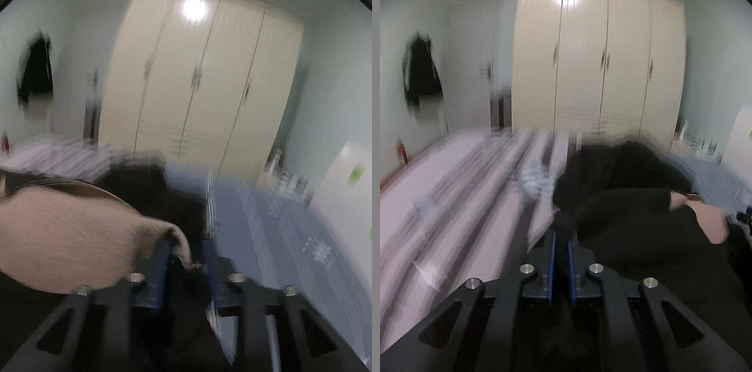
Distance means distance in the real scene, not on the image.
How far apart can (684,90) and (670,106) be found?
1.782 feet

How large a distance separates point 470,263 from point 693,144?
2.061 m

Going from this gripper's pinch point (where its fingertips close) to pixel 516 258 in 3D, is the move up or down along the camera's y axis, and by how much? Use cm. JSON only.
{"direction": "down", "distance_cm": 8.7}

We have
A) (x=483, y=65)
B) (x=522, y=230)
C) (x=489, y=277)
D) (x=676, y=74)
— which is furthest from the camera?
(x=483, y=65)

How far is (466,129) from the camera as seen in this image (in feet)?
7.034

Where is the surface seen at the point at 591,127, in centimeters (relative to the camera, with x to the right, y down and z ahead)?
(26.4, -59.5, 171.3)

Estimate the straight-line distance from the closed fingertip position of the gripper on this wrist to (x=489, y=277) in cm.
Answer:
19.3

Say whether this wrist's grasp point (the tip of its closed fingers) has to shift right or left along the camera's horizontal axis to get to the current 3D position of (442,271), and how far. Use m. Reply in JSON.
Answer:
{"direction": "left", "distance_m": 0.208}

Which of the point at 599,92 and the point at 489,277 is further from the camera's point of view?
the point at 599,92

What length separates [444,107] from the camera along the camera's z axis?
1.921 metres

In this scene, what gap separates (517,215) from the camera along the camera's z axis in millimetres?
373

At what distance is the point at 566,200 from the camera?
1.257 ft

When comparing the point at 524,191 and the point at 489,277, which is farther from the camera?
the point at 524,191

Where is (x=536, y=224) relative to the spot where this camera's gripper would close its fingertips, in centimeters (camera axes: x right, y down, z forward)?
(-5.6, 4.2, 22.5)

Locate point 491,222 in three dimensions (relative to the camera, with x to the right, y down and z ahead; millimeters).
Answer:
(-157, 77, 345)

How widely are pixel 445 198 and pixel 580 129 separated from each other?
60.18 inches

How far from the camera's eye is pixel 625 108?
5.336 feet

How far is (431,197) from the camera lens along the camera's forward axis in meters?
0.389

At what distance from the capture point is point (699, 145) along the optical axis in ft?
4.632

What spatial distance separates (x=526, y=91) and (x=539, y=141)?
1013 mm

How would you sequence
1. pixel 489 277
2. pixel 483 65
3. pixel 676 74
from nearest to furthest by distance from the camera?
pixel 489 277, pixel 676 74, pixel 483 65

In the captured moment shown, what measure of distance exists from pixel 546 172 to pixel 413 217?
41.2 cm

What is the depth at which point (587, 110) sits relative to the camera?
1631 mm

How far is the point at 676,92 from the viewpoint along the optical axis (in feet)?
4.439

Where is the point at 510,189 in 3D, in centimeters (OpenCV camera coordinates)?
(-14.7, 1.0, 45.4)

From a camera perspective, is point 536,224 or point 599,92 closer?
point 536,224

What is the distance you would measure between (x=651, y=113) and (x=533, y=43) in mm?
1355
